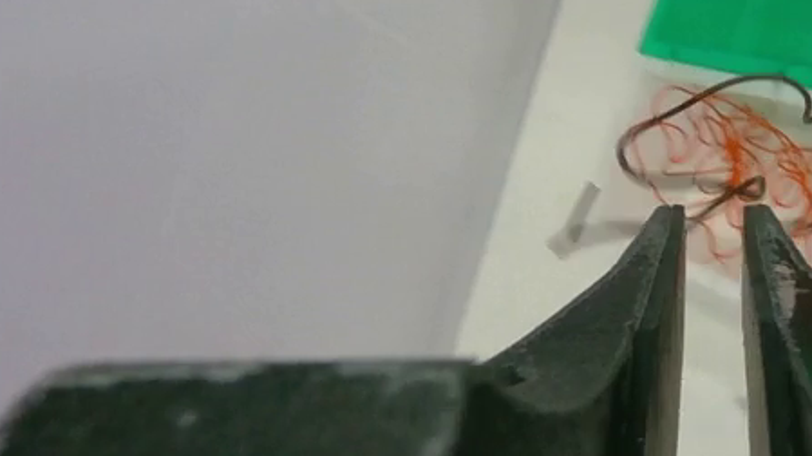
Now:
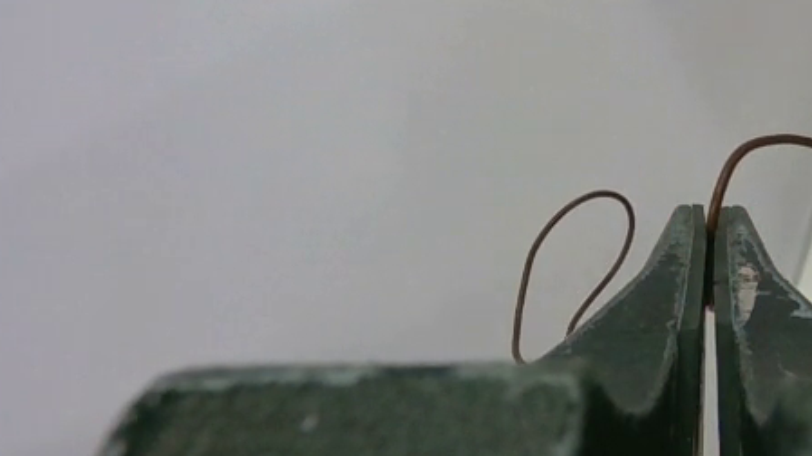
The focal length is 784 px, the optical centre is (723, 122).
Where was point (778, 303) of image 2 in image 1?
on the gripper
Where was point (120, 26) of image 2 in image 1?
out of view
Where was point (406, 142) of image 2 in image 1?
out of view
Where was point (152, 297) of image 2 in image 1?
out of view
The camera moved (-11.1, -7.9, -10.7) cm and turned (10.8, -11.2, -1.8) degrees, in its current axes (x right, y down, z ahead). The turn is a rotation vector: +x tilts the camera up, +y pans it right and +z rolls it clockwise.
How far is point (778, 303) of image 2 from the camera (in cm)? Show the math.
In image 1: it moves with the camera, so can't triangulate
Estimated depth ≈ 9.5 cm
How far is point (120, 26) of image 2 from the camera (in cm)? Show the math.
In image 1: out of view, so can't triangulate
Estimated depth ≈ 53.0 cm
